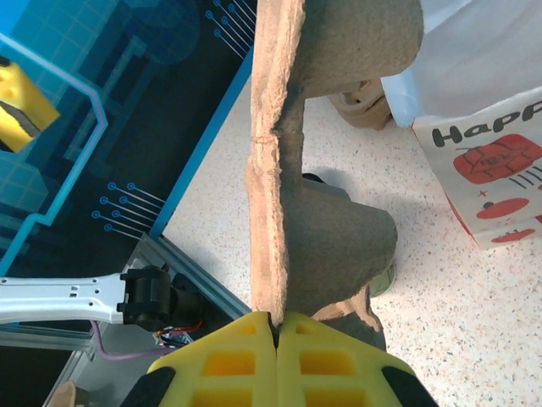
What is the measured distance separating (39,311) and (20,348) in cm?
38.7

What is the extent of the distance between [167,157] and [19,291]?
1.488 feet

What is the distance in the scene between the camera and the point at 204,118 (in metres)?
0.855

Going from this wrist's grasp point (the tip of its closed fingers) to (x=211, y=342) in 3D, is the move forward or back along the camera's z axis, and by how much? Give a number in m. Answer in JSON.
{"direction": "back", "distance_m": 0.021}

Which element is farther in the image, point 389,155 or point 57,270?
point 57,270

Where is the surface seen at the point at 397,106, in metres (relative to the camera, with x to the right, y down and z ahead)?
(0.074, -0.059, 0.195)

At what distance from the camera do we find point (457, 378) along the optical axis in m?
0.331

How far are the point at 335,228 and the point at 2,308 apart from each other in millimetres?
511

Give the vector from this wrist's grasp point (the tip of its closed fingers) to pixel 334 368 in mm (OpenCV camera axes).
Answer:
(12, 0, -22)

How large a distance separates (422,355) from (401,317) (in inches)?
1.75

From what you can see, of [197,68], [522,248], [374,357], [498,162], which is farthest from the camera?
[197,68]

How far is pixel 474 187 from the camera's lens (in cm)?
24.0

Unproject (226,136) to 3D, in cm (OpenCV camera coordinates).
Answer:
(-10.6, -16.5, 77.2)

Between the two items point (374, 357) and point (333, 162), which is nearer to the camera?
point (374, 357)

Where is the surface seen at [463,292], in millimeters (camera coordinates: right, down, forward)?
(208, 93, 358)

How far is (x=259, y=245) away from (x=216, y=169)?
2.208 ft

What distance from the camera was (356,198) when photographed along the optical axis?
0.489 metres

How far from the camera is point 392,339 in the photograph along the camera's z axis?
0.383 m

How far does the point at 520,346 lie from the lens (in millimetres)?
312

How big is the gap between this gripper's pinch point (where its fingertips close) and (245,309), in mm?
468

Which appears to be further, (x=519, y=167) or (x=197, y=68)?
(x=197, y=68)

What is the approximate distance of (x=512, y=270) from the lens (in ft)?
1.109

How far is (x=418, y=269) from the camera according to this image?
1.300 feet

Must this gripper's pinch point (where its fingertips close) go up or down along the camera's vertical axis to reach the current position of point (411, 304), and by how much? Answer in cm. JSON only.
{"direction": "down", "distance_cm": 8.0}

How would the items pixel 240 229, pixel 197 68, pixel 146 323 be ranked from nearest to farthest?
pixel 146 323, pixel 240 229, pixel 197 68

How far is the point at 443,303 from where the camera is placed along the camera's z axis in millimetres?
365
